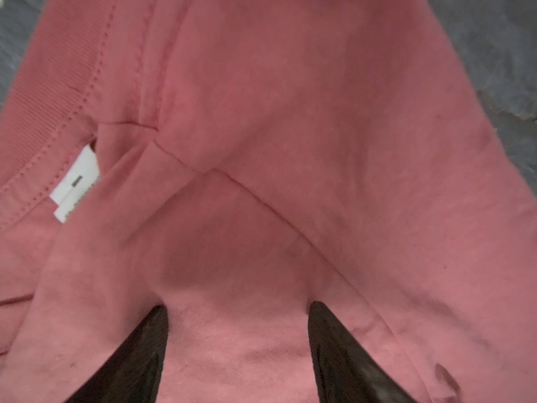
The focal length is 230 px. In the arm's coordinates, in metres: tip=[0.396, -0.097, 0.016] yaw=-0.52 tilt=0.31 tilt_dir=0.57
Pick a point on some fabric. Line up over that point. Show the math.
Fabric: at (306, 170)
Where the gripper would land: (235, 318)
Offset right in the picture ≈ 0.028 m
Offset up in the picture ≈ 0.059 m
Picture right, in the arm's axes = (cos(yaw), sin(yaw)) = (cos(-0.52), sin(-0.52)) = (0.868, -0.497)
Picture up, in the arm's axes = (-sin(yaw), cos(yaw)) = (0.497, 0.868)
Move = offset right · picture right + offset up · picture up = 0.028 · (0.868, -0.497) + 0.059 · (0.497, 0.868) = (0.054, 0.037) m
New position = tip + move = (0.396, -0.097) + (0.054, 0.037) = (0.450, -0.060) m
Distance to move = √(0.054² + 0.037²) = 0.065 m
Lined up to begin with (within 0.02 m)? 0.065 ≥ 0.02, so no
